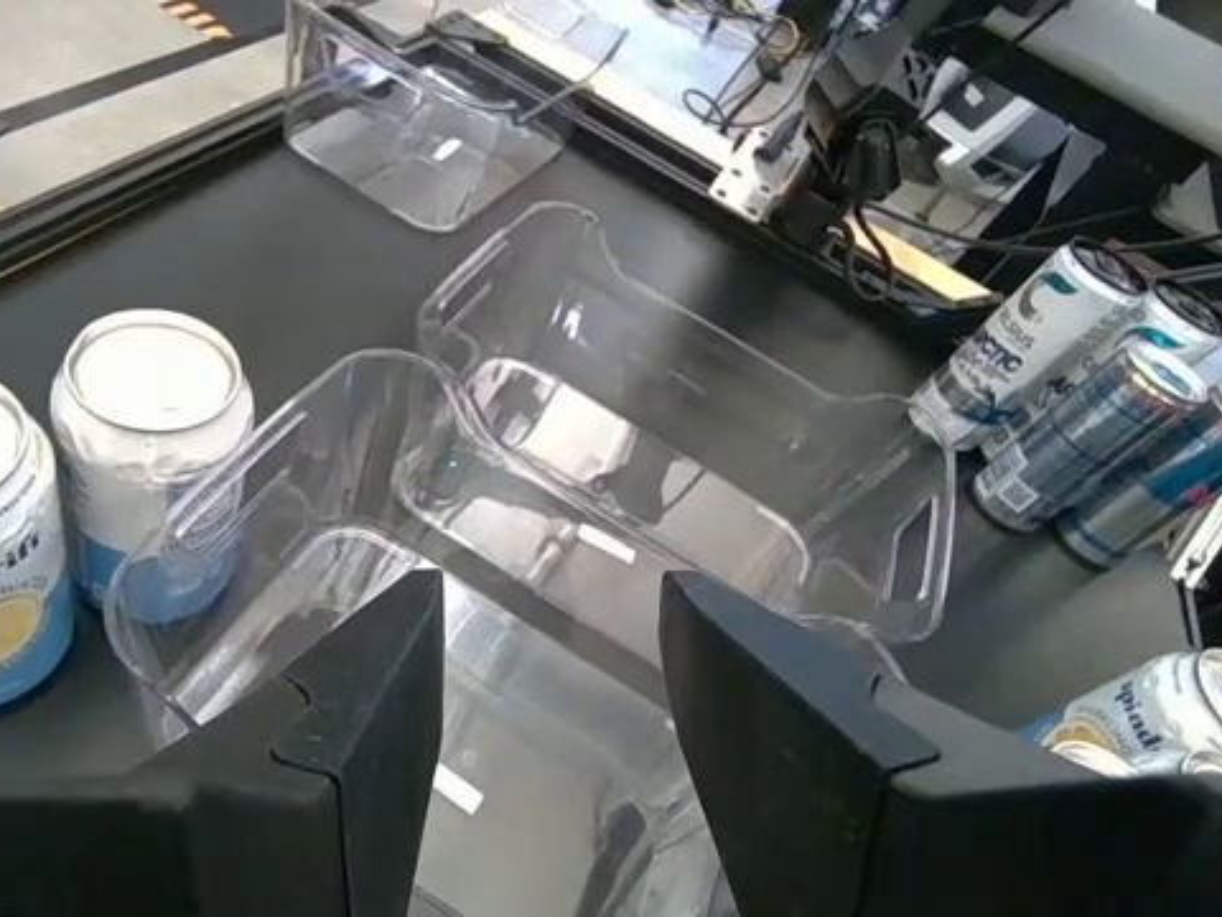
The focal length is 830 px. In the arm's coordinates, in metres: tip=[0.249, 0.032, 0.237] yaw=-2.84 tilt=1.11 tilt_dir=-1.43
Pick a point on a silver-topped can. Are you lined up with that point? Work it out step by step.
Silver-topped can: pixel (1200, 701)
Where the gripper would land if it went straight down: below the picture
Offset right in the picture ≈ 0.333 m
Offset up in the picture ≈ 0.094 m
Picture right, in the arm's axes = (cos(yaw), sin(yaw)) = (cos(-2.84), sin(-2.84)) = (-0.955, -0.297)
Picture up, in the arm's axes = (-sin(yaw), cos(yaw)) = (0.297, -0.955)
Move = offset right * picture right + offset up * picture up = 0.333 * (-0.955, -0.297) + 0.094 * (0.297, -0.955) = (-0.290, -0.189) m
Goal = tip + move = (0.249, 0.032) + (-0.290, -0.189) = (-0.041, -0.157) m
Length of the move = sqrt((-0.290)^2 + (-0.189)^2) = 0.346 m
Lined up (within 0.02 m)? 0.346 >= 0.02, so no
